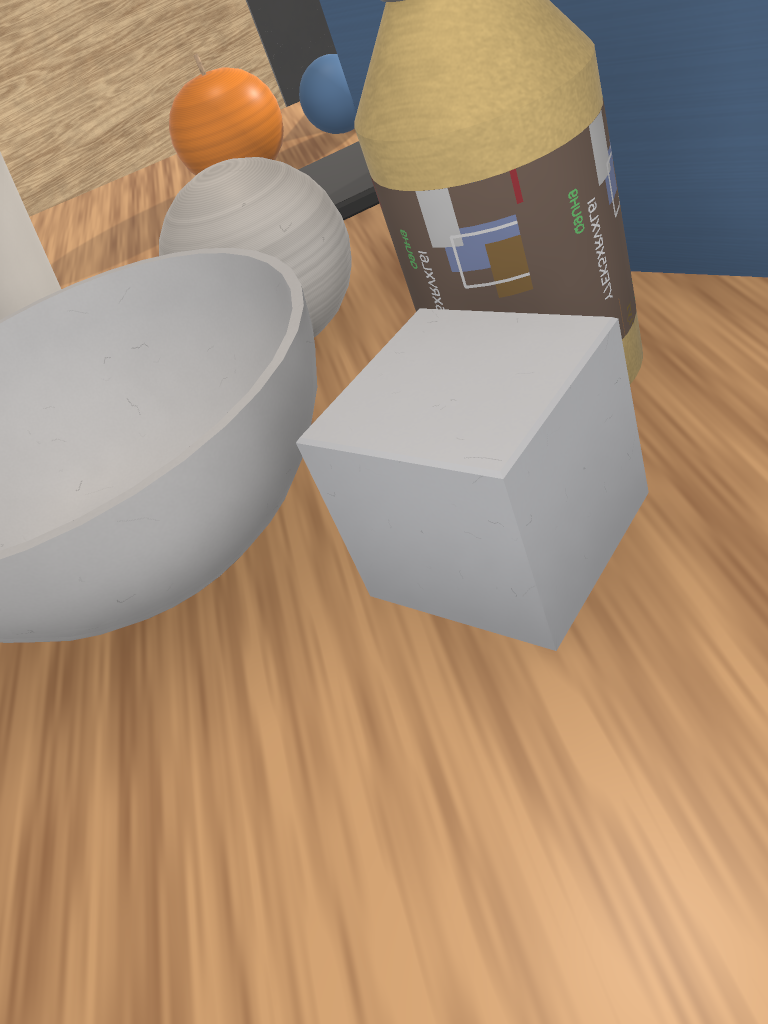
Kindly provide the distance between the ball at x=327, y=96 and the surface at x=540, y=419. Answer: 37.2 centimeters
Report the point-to-point distance between the bowl at x=130, y=412 and the cube at x=485, y=467. Answer: 17.0 centimeters
Determine whether the ball at x=327, y=96 or the bowl at x=130, y=412 is closer to the camera. Answer: the bowl
